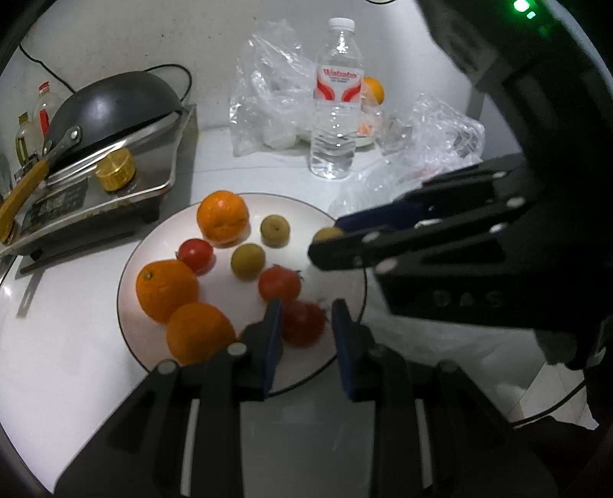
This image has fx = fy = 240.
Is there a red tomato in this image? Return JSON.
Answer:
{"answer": true}
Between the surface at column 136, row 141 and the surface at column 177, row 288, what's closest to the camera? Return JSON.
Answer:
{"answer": "surface at column 177, row 288"}
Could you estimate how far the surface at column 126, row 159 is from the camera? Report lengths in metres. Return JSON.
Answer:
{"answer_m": 0.148}
